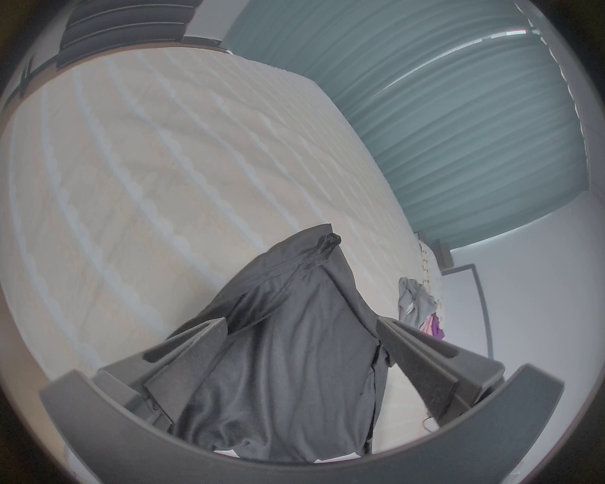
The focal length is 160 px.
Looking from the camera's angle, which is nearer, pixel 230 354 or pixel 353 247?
pixel 230 354

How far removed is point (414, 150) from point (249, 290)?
5.136 ft

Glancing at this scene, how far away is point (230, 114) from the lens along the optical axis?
251 millimetres

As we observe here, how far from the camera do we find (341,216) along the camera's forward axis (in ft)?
1.31

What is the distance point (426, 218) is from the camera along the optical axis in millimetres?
1383

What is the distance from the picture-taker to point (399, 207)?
3.457ft

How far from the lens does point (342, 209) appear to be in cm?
41.6

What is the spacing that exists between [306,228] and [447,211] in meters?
1.69

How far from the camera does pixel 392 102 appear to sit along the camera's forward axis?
91.5 cm

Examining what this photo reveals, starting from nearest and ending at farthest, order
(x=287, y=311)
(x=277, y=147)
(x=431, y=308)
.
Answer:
(x=287, y=311) < (x=277, y=147) < (x=431, y=308)

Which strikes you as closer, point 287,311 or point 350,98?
point 287,311

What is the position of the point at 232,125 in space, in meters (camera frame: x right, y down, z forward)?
(-0.128, -0.214, 0.248)

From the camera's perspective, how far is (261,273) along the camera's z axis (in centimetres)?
20.3

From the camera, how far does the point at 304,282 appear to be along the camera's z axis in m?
0.25

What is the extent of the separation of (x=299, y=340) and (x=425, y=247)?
1454 millimetres

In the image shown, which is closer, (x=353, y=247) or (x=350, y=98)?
(x=353, y=247)

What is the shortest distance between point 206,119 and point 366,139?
1.39 meters

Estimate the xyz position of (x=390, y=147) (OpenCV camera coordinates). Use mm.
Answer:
(747, -793, 1159)

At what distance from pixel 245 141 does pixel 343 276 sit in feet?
1.02

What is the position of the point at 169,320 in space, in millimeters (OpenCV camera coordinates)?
(-132, 79, 126)

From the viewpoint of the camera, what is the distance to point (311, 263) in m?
0.27

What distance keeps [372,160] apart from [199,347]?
3.844ft

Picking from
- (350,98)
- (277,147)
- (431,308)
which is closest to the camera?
(277,147)
